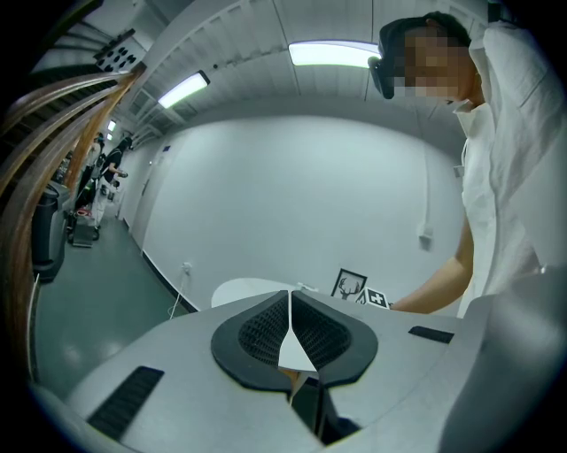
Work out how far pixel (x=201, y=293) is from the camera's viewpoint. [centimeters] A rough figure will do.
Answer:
About 100cm.
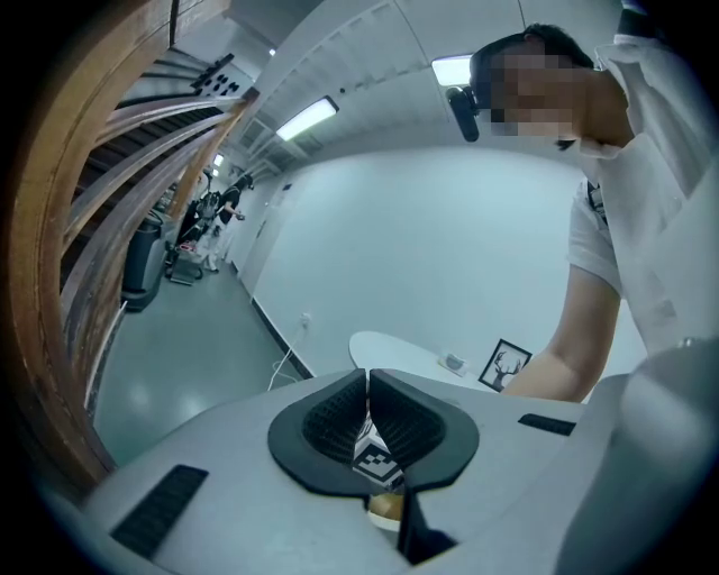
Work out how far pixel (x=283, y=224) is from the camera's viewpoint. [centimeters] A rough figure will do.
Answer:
About 207cm.
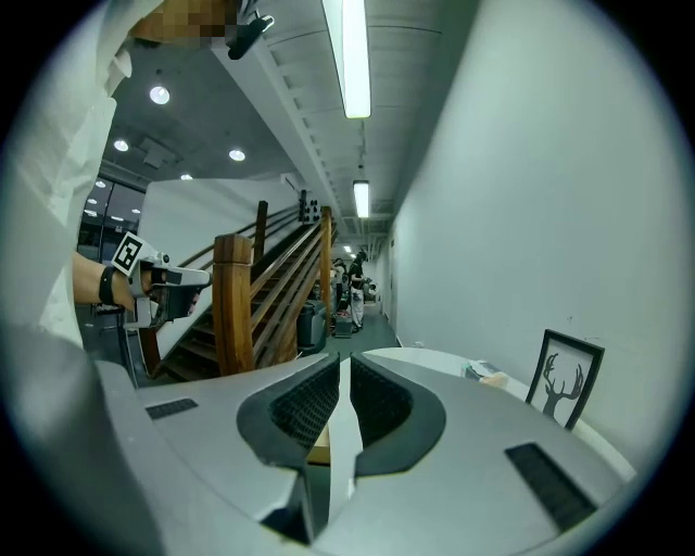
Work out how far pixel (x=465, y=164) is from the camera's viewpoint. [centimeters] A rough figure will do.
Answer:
About 64cm.
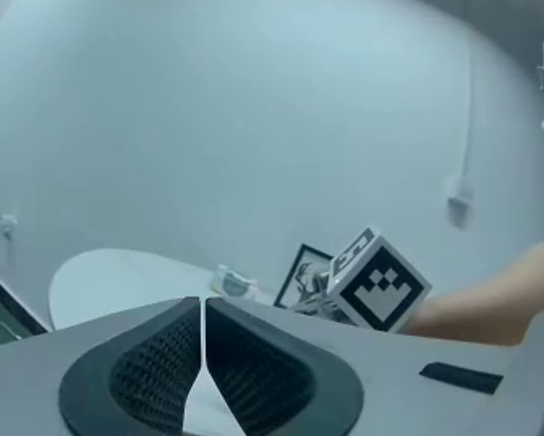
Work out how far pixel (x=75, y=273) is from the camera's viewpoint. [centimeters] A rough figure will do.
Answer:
About 34cm.
